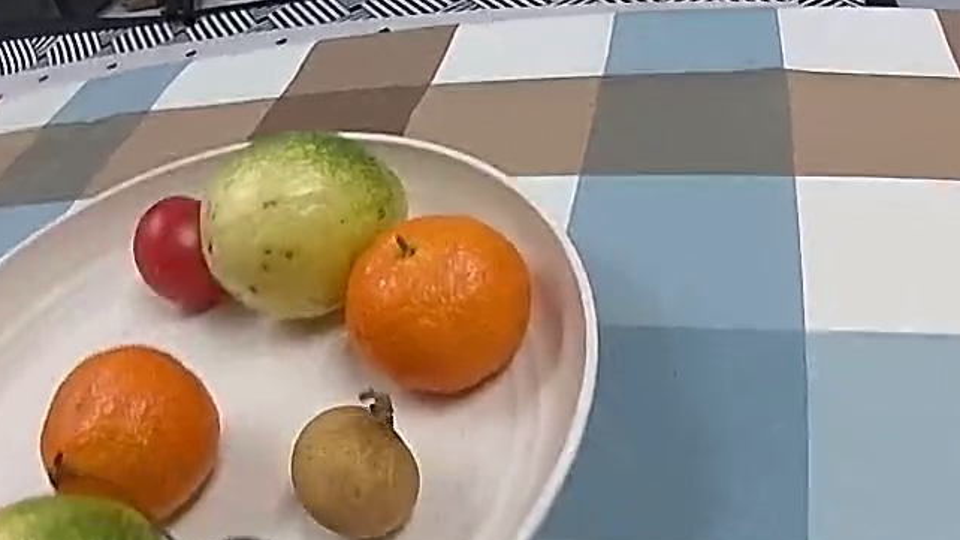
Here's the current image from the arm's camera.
### I want the one farther from the camera, the small brown fruit at (352, 473) or the red tomato at (169, 256).
The red tomato.

### What's the distance between the red tomato at (169, 256) and the small brown fruit at (352, 473)? Roughly is fine. Spell it out.
One hundred four millimetres.

### How far should the jaws open to grab the small brown fruit at (352, 473)? Roughly is fine. Spell it out.
Twenty-four millimetres.

